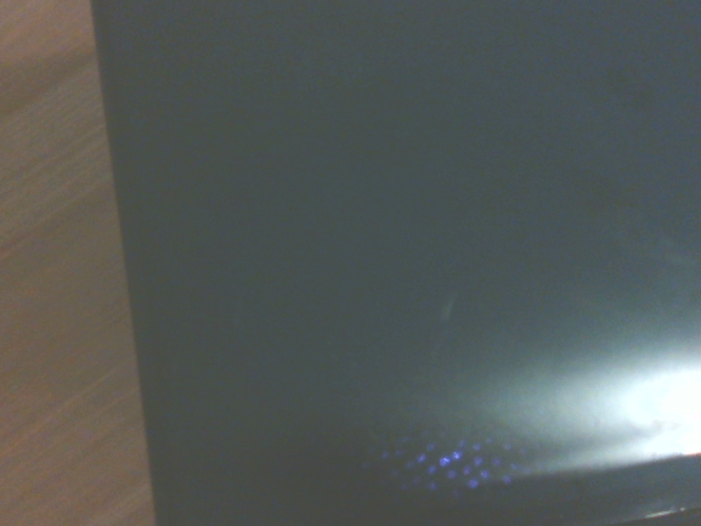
- Estimate the distance between the camera and point 107,208. No need to be exact.
- About 283 millimeters
- distance camera point 88,263
No need to be exact.
- About 278 millimeters
- Determine the distance from point 88,263 to point 68,46. No need to be exact.
- About 88 millimeters
- Tell me the distance from the viewpoint to point 27,54. No need to be exact.
- About 293 millimeters
- How much distance separates the camera from point 27,40? No need to be exact.
- About 294 millimeters
